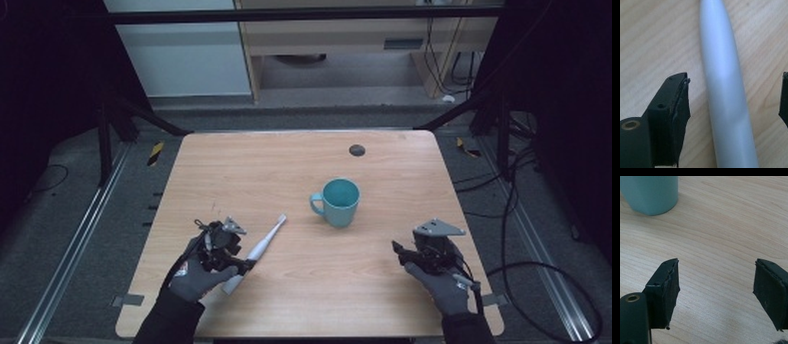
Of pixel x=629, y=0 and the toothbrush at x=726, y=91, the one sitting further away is pixel x=629, y=0.
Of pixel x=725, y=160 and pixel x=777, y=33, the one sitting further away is pixel x=777, y=33.
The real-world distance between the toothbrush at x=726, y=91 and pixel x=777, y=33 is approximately 64 millimeters.
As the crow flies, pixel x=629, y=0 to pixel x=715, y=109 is 106 millimeters.
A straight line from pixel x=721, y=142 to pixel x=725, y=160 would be 10 millimeters long.
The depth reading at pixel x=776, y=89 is 147 millimeters.
